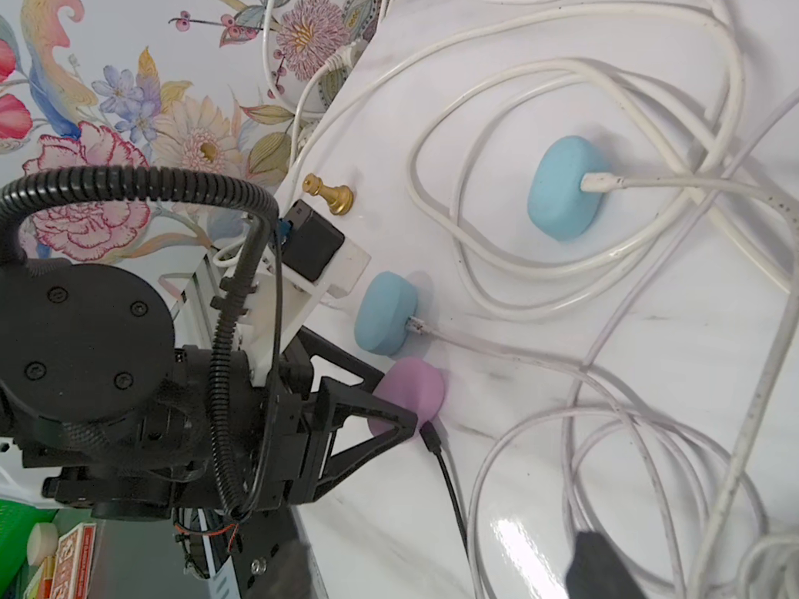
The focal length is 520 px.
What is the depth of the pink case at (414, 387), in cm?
35.2
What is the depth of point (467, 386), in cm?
34.3
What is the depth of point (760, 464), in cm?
22.5
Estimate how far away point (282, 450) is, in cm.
24.9
